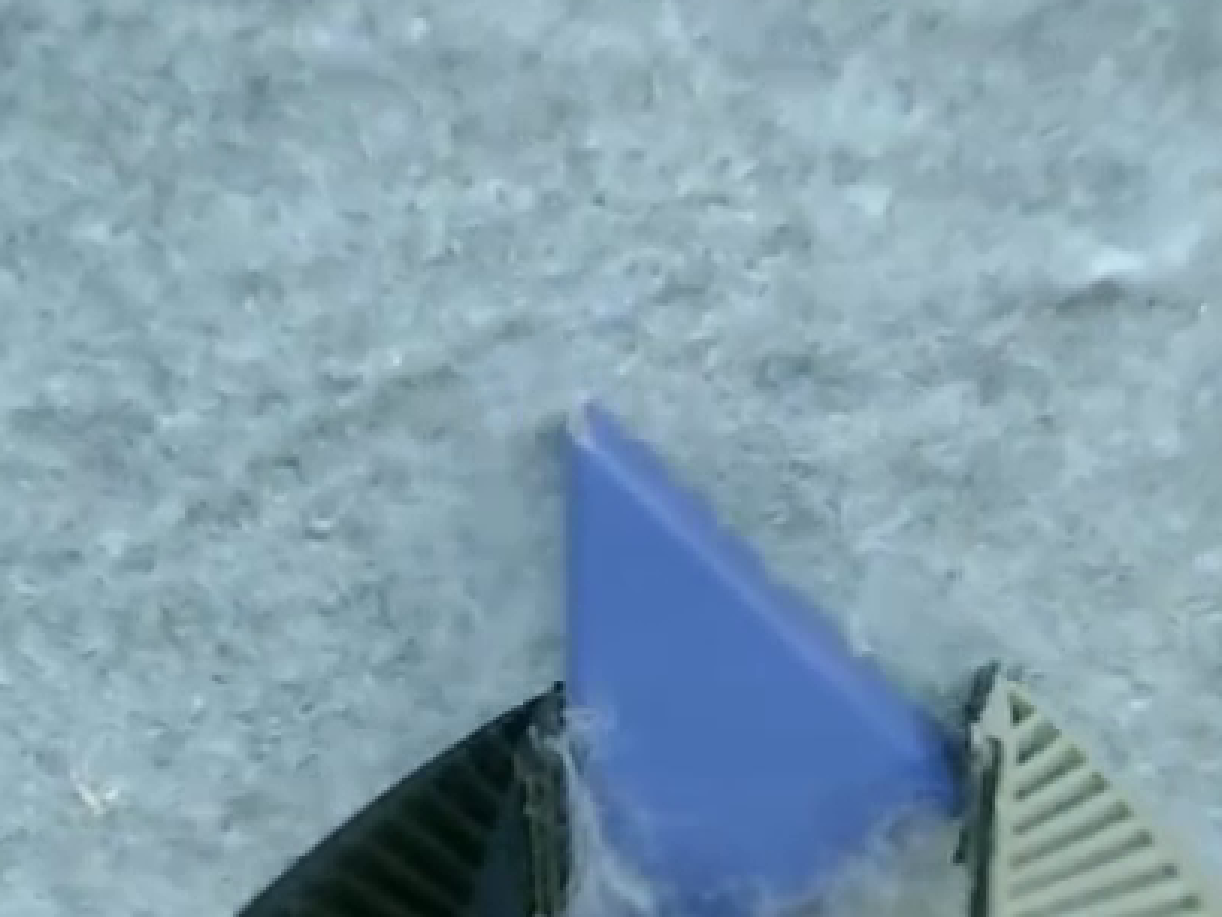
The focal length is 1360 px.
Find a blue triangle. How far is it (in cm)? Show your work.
Location: (685, 685)
Edge pixels: (564, 726), (939, 726)
Apparent size = 939 - 564 = 375 px
True size ~ 3.2 cm
Depth = focal length * true size / apparent size = 1360 * 3.2 / 375 = 11.6 cm
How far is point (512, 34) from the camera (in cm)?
9.3
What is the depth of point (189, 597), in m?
0.12
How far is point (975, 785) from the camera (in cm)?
11.5
